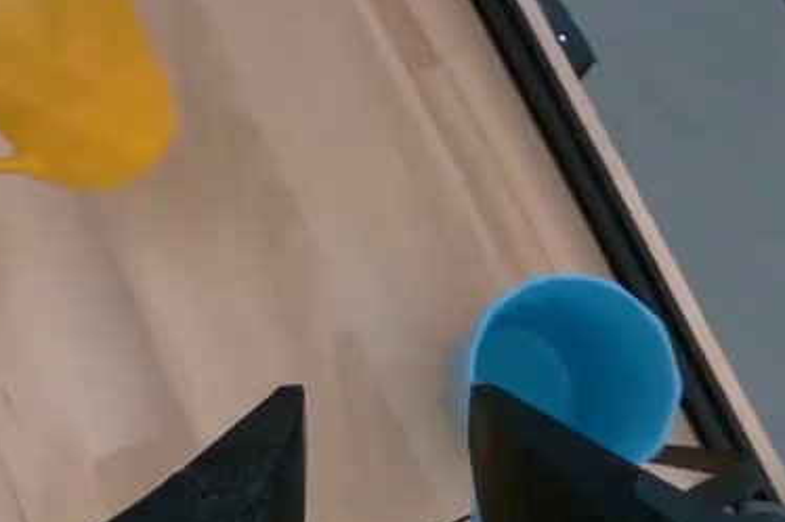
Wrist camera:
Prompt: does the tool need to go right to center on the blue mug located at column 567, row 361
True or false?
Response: True

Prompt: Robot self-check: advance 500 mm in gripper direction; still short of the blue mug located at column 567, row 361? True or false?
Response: False

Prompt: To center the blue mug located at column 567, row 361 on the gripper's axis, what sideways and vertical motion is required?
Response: Right 113 mm and down 102 mm

